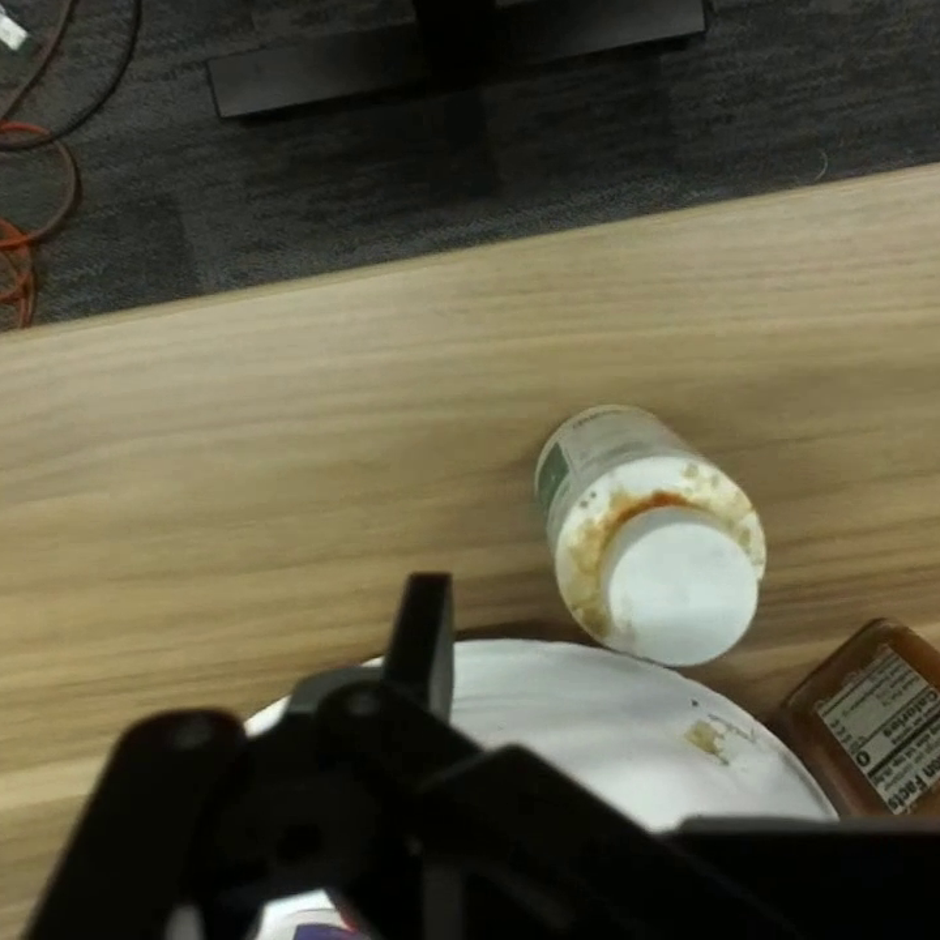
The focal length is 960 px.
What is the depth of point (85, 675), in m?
0.266
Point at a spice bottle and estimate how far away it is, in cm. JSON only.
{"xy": [652, 520], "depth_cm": 17.1}
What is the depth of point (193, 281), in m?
1.285
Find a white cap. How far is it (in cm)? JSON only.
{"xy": [680, 582], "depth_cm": 16.7}
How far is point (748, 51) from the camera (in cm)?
125.5
